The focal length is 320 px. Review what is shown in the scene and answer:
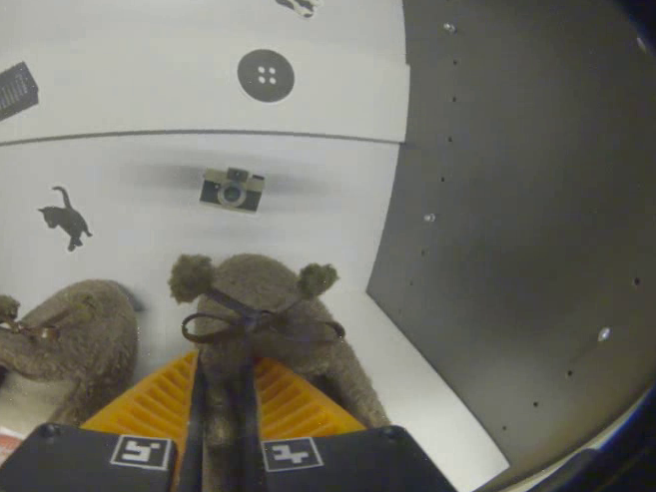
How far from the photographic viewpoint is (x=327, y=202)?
0.237m

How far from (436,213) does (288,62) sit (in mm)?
155

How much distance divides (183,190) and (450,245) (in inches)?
7.33

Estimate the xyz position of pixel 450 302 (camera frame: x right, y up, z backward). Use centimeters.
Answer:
(9.1, -4.6, -21.6)

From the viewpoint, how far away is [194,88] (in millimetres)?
157

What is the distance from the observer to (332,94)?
196 mm

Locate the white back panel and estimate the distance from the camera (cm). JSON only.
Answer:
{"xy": [174, 92], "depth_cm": 15.3}

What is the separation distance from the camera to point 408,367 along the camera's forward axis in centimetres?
21.9

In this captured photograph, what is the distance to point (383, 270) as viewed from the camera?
28.3 centimetres

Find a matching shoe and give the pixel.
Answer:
[43, 361]

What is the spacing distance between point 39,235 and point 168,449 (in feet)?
0.641

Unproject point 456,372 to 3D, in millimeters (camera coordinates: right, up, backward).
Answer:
(101, -102, -201)

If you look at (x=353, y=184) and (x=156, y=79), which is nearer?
(x=156, y=79)

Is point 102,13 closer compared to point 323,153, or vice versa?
point 102,13

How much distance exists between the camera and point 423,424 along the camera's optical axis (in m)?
0.169

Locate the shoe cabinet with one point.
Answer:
(533, 192)

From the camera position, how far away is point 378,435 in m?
0.078

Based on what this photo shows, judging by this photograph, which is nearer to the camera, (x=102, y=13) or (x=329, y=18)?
(x=102, y=13)

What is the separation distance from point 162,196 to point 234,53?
0.380 ft

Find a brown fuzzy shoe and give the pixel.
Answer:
(264,311)

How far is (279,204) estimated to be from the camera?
22.1 cm
